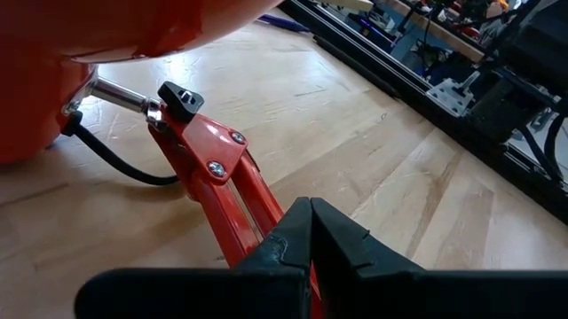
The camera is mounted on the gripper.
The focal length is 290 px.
the spot at column 293, row 63 camera distance: 294 mm
the spot at column 24, row 181 z-depth: 115 mm
the spot at column 16, row 182 camera range: 113 mm
